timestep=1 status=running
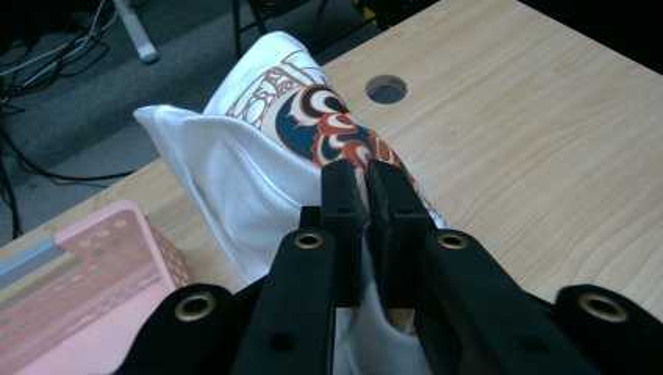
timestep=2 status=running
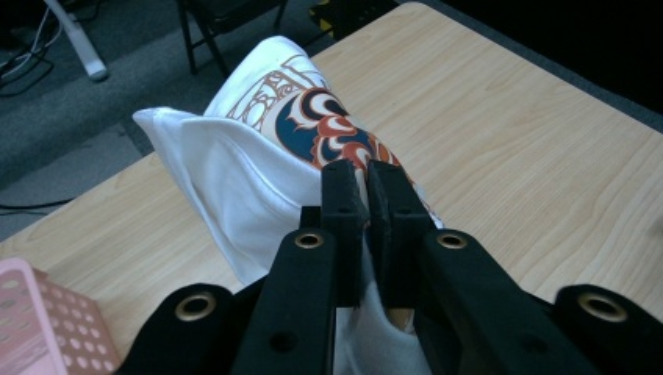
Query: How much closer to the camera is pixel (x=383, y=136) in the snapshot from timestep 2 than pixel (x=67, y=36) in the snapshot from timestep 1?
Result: 121.7 cm.
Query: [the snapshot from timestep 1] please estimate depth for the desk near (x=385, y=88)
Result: 41.4 cm.
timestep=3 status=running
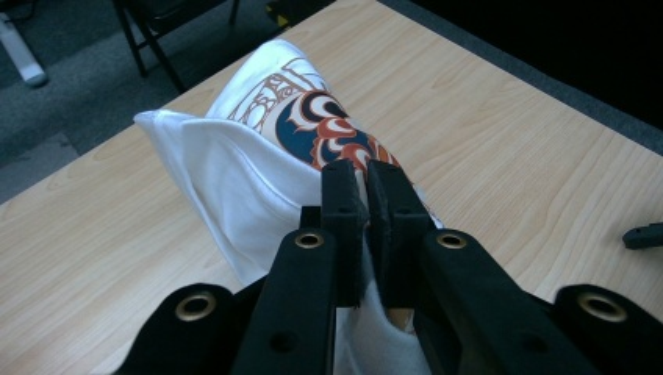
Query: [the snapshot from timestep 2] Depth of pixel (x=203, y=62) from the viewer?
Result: 137.7 cm.
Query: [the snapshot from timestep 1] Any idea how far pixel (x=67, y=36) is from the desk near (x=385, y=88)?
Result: 185.9 cm.
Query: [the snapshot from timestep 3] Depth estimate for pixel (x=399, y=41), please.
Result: 40.6 cm.
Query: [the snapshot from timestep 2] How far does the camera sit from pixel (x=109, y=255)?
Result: 32.3 cm.
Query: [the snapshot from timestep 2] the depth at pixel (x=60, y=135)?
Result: 122.9 cm.
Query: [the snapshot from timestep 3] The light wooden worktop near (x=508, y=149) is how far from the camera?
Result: 32.9 cm.
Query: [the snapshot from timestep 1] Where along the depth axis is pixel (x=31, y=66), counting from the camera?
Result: 150.7 cm.
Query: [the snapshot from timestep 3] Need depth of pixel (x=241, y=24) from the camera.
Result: 137.5 cm.
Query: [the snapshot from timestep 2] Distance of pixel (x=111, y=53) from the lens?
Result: 144.8 cm.
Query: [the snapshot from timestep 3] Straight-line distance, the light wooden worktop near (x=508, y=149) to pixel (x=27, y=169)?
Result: 136.0 cm.
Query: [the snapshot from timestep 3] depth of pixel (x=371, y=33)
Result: 41.5 cm.
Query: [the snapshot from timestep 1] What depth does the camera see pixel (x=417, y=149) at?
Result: 36.4 cm.
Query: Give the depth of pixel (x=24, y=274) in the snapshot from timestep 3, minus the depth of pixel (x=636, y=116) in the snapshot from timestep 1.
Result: -8.2 cm.
